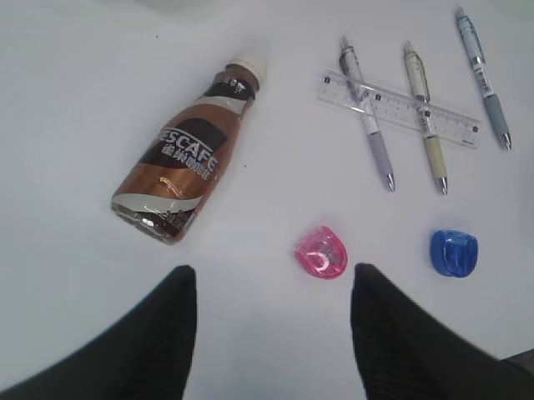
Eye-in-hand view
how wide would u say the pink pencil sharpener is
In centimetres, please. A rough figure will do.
Just about 4 cm.

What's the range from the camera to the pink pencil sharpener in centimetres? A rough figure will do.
Close to 34 cm.

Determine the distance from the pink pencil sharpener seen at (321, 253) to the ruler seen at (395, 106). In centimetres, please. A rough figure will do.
They're about 16 cm apart.

